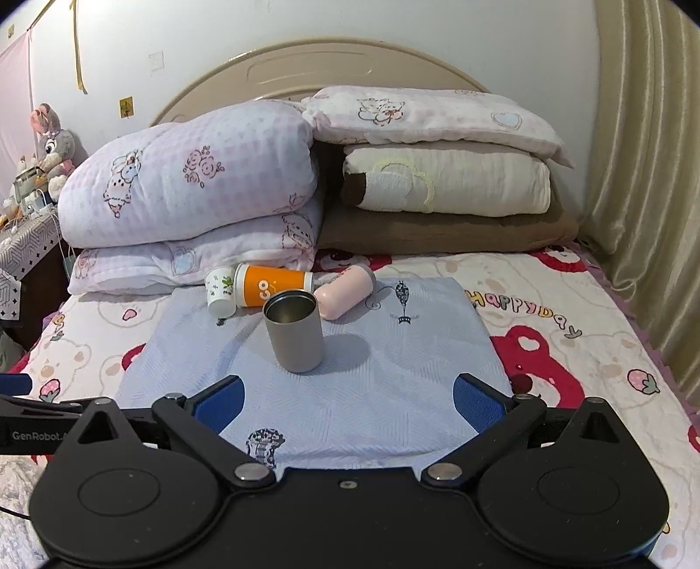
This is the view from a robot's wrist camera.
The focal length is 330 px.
**Looking at the picture, what's the actual width of the grey cup at (290,313) in centimeters?**
7.0 cm.

**Next: overall length of the grey cup at (290,313). [centimeters]**
11.9 cm.

**Length of the straight line joining the headboard at (292,70) and the grey cup at (290,313) in centimeters?**
84.2 cm.

**What's the camera depth reading for the headboard at (292,70) in centimeters?**
82.4 cm.

